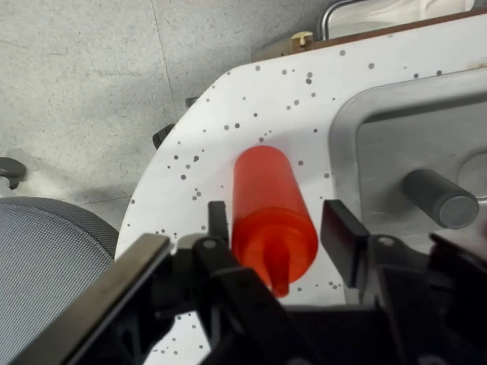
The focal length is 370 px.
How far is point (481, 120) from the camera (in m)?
0.27
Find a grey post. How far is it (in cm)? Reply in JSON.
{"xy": [442, 199], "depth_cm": 23.8}
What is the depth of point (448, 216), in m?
0.24
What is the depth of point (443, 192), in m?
0.24
